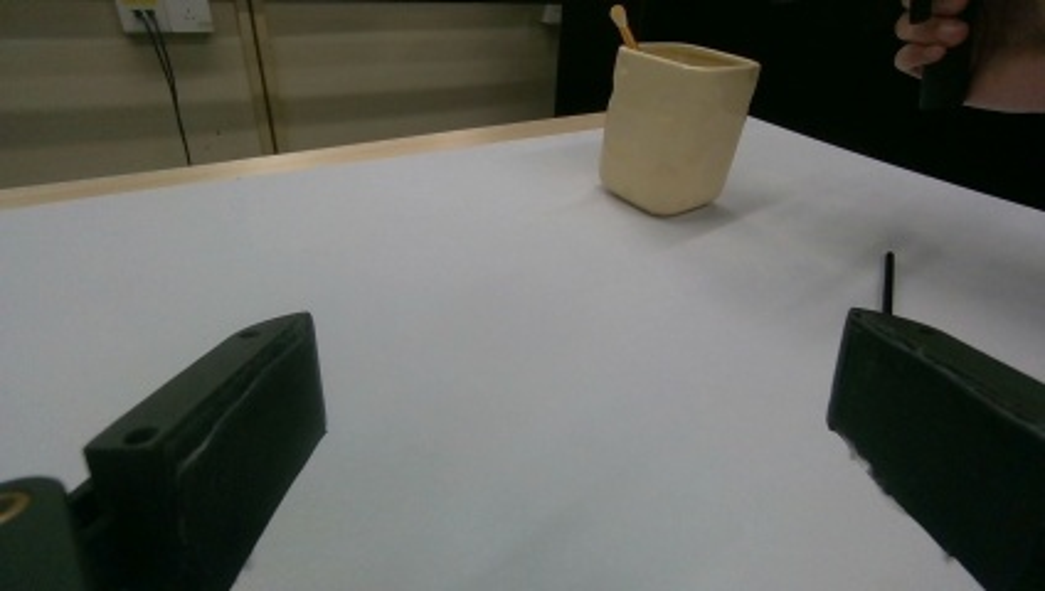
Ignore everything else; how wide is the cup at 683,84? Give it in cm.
Approx. 9.6 centimeters

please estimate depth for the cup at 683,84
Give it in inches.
Approx. 13.8 inches

